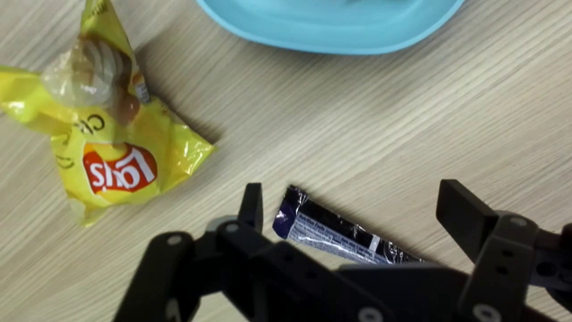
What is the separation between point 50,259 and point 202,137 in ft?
0.716

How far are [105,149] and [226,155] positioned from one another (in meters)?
0.096

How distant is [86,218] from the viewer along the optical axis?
250 millimetres

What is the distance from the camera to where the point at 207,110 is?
26.2 cm

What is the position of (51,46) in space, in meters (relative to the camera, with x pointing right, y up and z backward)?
(-0.185, 0.086, -0.253)

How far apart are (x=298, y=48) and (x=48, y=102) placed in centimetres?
16.0

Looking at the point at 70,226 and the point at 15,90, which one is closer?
the point at 15,90

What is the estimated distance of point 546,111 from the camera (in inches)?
9.55

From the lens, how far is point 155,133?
0.236 metres

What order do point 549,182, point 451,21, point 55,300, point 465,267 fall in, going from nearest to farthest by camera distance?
point 451,21
point 549,182
point 465,267
point 55,300

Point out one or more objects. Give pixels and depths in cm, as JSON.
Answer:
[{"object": "yellow chip bag", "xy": [120, 166], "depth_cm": 21.3}, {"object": "bar", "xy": [335, 232], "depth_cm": 27.0}]

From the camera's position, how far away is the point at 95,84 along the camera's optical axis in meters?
0.188

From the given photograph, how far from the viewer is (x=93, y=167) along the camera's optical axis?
219mm

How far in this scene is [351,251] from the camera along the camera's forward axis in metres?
0.270

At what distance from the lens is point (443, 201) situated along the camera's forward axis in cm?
15.3

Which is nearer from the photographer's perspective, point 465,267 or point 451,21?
point 451,21

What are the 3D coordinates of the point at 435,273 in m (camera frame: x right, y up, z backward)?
(0.041, -0.032, -0.091)

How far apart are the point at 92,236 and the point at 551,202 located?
41.1 centimetres
